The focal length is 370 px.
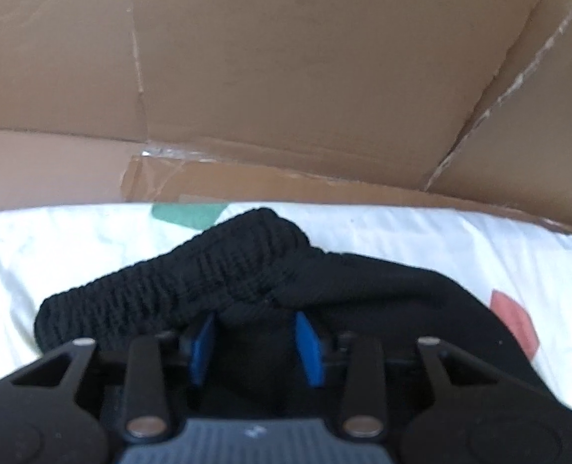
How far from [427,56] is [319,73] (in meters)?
0.062

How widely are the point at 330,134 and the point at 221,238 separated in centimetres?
11.4

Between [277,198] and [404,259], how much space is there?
0.093 metres

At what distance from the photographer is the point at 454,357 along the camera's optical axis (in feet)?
0.281

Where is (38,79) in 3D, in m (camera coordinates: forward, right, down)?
(0.185, -0.159, -0.098)

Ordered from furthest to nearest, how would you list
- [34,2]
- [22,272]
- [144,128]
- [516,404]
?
[144,128]
[22,272]
[34,2]
[516,404]

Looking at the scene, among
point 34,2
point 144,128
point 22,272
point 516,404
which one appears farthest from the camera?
point 144,128

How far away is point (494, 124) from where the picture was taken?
0.192 m

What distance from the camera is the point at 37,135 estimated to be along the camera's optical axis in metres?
0.239

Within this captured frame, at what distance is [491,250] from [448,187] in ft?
0.188

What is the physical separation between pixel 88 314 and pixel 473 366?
0.470 ft

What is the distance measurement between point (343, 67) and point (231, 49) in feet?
0.201

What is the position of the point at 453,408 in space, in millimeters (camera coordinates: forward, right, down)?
(61, 33, 34)

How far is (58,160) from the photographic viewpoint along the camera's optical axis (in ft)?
0.763

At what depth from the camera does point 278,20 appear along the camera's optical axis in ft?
0.537

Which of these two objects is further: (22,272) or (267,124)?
(267,124)

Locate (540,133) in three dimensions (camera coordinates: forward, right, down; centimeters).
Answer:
(18.4, 16.0, -5.9)

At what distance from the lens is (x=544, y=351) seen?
0.210 m

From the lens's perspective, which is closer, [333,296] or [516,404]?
[516,404]

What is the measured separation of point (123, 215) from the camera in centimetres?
21.0

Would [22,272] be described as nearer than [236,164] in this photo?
Yes

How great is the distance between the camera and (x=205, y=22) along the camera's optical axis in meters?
0.160

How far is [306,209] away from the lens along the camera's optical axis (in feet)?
0.776
